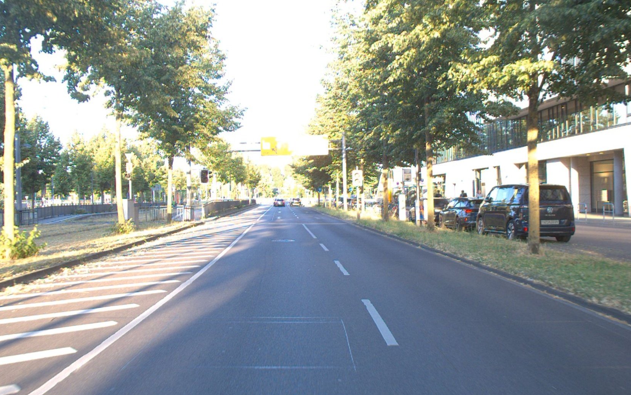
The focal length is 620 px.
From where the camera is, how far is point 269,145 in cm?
5851

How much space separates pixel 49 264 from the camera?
1282cm

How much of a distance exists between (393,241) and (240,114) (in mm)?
15162

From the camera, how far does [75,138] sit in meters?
52.7

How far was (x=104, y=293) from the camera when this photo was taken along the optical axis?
32.2 feet

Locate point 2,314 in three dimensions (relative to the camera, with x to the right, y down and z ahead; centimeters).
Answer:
(-419, 149, 816)

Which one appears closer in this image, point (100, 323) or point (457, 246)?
point (100, 323)

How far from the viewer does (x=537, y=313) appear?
8059 millimetres

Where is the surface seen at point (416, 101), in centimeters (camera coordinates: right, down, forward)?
(434, -392, 2663)

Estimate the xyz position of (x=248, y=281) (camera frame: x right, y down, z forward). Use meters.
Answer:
(-1.20, 1.43, 11.03)

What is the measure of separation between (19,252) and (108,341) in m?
8.44

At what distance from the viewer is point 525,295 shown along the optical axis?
9.43m

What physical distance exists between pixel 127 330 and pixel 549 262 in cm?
870

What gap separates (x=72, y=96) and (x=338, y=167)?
164ft

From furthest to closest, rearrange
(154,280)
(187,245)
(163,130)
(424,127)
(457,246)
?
(163,130)
(424,127)
(187,245)
(457,246)
(154,280)

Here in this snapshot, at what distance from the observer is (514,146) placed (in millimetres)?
50102

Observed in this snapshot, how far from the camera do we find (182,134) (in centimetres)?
3180

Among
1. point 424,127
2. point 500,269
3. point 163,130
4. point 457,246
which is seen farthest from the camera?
point 163,130

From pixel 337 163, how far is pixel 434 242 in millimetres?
46231

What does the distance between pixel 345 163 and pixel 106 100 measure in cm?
4098

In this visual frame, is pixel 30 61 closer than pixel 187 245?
Yes

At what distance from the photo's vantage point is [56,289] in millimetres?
10328

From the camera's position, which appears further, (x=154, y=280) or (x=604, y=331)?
(x=154, y=280)
